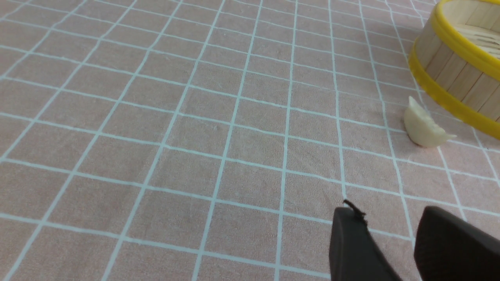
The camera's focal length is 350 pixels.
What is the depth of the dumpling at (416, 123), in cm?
32.1
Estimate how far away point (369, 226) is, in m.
0.26
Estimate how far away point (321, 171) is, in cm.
28.8
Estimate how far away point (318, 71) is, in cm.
39.2
